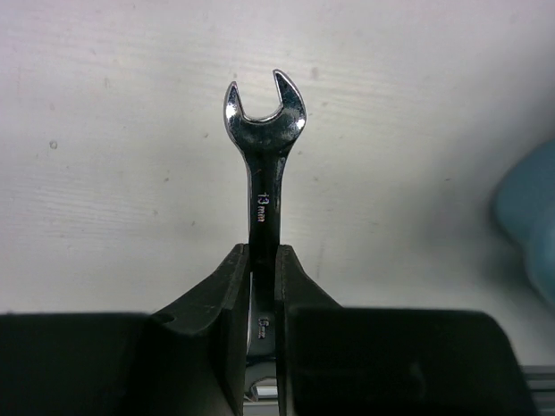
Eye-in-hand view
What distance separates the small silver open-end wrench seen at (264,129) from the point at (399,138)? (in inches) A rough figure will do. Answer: 6 in
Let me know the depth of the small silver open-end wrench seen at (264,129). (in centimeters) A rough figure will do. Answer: 12 cm
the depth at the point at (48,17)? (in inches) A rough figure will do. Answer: 7 in
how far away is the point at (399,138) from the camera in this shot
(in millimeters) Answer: 249 mm
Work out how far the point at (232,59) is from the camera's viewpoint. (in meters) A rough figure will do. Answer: 0.21 m
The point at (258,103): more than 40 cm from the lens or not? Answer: nope
